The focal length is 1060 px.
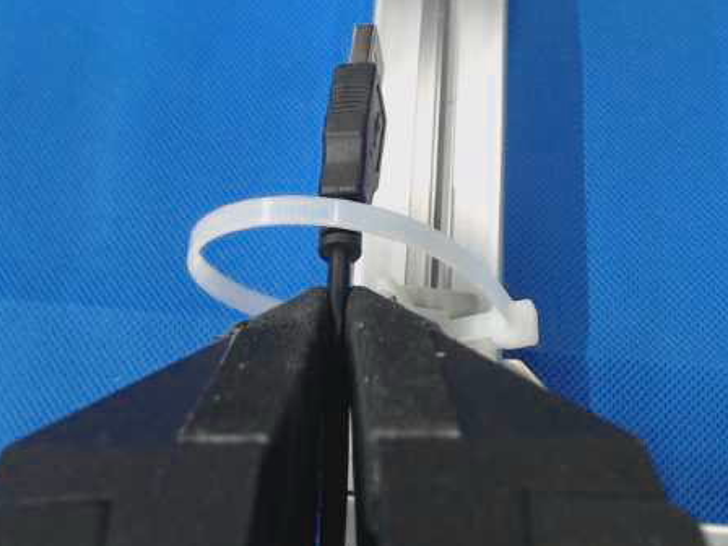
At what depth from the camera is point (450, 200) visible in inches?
8.52

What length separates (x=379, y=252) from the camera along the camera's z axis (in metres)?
0.206

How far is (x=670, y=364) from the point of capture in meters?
0.228

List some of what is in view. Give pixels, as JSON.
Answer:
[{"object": "wire", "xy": [355, 150]}]

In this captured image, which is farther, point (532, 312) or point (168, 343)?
point (168, 343)

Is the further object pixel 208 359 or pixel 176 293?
pixel 176 293

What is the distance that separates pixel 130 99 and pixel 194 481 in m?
0.197

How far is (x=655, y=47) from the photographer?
0.876 feet

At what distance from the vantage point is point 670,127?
0.841 feet

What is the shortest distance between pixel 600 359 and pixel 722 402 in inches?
1.05

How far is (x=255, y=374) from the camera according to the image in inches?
4.10

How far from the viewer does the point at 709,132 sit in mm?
256

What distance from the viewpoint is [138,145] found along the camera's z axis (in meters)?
0.253

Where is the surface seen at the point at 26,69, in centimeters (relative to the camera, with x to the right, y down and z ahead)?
(-8.4, -5.1, 26.3)

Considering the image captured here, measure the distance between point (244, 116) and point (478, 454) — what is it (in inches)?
7.40

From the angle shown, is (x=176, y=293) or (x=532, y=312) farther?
(x=176, y=293)

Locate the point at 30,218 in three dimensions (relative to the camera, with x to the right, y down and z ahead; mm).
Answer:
(-77, -13, 244)

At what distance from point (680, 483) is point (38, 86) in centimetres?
17.6
